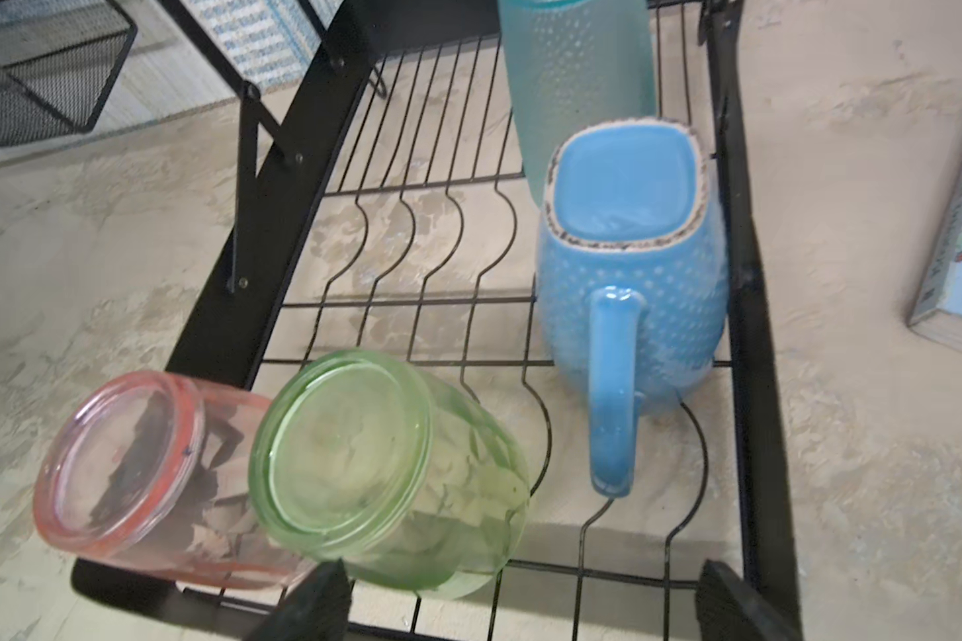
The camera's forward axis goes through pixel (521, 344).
**Question:** Locate the tall pebbled teal cup relative to the gripper fingertips. Express the answer as x, y, z in cm on the camera axes x right, y down, z forward.
**Answer:** (2.2, -16.1, 9.7)

**Question:** Please provide the x, y, z coordinates, in cm, of the dimpled light-blue mug in a frame centered at the closed fingertips of the gripper and aligned with the camera (x right, y down, z forward).
**Answer:** (3.5, -6.1, 4.4)

